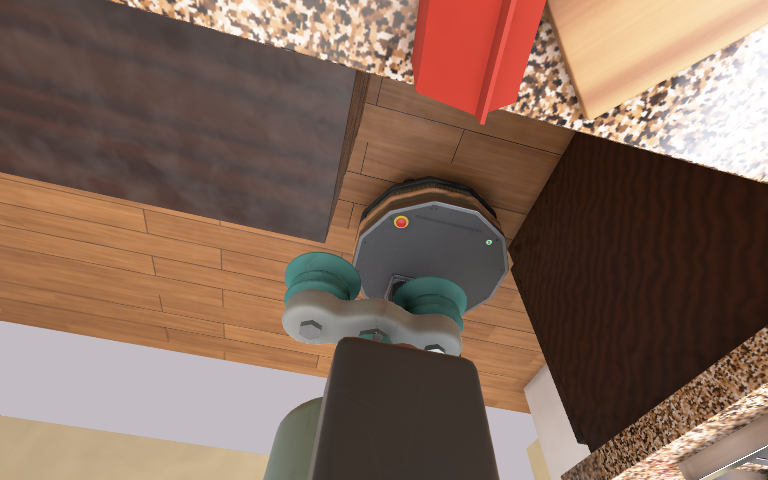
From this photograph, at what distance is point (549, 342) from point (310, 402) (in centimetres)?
116.7

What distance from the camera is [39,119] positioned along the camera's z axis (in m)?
0.457

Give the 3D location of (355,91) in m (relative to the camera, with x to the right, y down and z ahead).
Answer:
(-0.038, -0.196, 0.461)

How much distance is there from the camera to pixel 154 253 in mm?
1596

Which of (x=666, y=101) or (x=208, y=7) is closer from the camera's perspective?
(x=208, y=7)

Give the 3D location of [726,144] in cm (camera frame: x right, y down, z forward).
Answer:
(29.7, -8.3, 30.2)

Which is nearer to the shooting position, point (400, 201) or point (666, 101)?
point (666, 101)

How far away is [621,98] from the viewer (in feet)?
0.894

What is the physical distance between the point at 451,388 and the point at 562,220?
1241 mm

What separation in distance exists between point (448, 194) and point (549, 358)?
1.971 feet

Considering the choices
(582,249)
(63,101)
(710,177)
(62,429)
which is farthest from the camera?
(62,429)

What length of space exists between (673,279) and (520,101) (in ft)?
2.288

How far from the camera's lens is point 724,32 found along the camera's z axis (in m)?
0.245

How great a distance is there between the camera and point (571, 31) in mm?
248

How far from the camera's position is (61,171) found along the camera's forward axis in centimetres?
50.0

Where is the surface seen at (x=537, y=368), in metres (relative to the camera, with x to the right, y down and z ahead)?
(0.877, 0.734, 1.991)

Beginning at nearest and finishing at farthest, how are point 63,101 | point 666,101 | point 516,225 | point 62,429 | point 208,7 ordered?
point 208,7 → point 666,101 → point 63,101 → point 516,225 → point 62,429

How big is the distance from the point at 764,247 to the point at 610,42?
0.607 m

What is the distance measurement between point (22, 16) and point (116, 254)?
1.510m

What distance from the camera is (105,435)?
2.634 metres

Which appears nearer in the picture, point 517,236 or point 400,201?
point 400,201

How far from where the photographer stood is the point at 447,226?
114.4 centimetres

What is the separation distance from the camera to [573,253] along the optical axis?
3.509 feet
